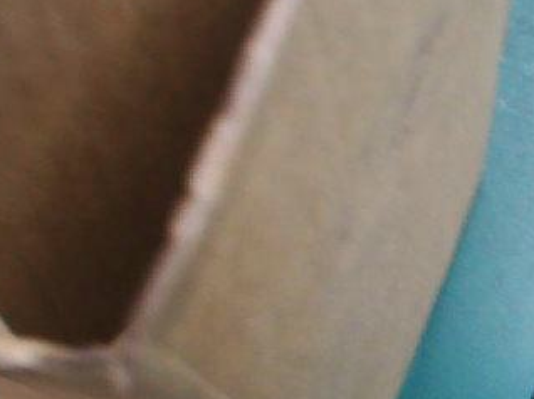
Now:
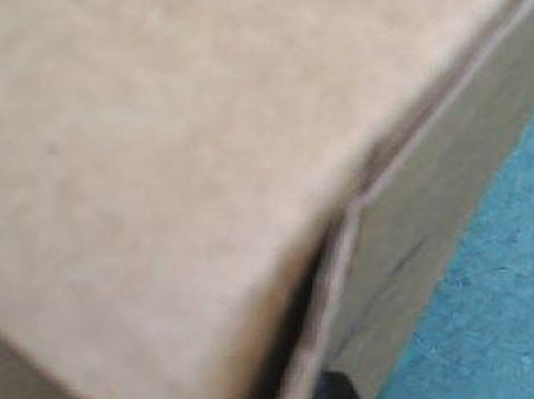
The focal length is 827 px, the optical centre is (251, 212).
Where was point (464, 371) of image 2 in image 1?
out of view
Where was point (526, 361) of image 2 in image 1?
out of view
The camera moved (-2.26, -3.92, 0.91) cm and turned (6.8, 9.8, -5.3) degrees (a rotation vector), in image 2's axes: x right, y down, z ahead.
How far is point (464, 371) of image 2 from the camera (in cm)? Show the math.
Same point in image 1: out of view, so can't triangulate
Depth ≈ 24.9 cm
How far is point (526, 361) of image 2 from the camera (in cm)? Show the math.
Same point in image 1: out of view, so can't triangulate
Depth ≈ 24.8 cm
